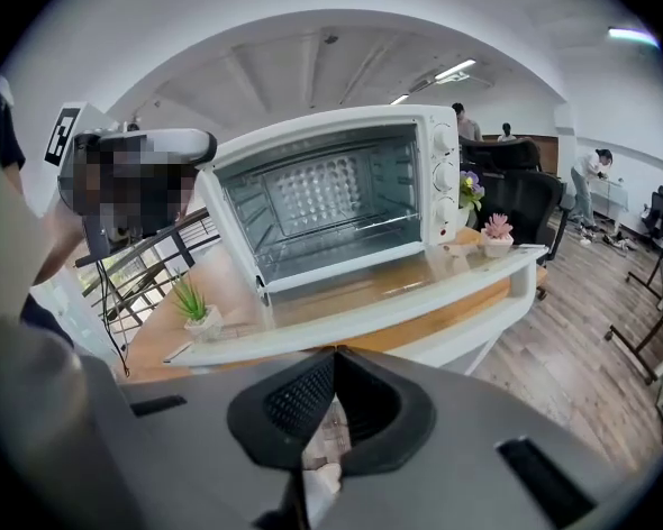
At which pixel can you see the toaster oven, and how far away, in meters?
[325, 188], 0.460 meters

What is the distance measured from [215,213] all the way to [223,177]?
6.0 centimetres

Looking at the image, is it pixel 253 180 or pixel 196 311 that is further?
pixel 253 180

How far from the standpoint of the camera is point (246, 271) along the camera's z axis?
277 mm

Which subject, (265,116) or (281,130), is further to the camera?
(265,116)

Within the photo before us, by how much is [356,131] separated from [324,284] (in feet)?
0.91

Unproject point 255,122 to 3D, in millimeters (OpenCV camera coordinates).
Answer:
(-2172, -4011, 3747)

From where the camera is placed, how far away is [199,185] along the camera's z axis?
19.8 cm

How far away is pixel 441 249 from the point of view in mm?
326

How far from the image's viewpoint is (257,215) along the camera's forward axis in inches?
13.86

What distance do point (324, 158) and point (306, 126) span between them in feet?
0.85

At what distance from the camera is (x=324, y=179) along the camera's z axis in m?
0.45

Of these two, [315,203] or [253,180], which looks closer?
[253,180]

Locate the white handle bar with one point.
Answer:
(399,307)

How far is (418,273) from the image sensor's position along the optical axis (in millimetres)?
285

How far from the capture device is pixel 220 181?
0.719 ft

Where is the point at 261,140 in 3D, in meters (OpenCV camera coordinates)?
(-0.093, -0.163, 0.186)

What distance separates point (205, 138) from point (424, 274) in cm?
34.2

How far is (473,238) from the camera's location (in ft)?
1.09
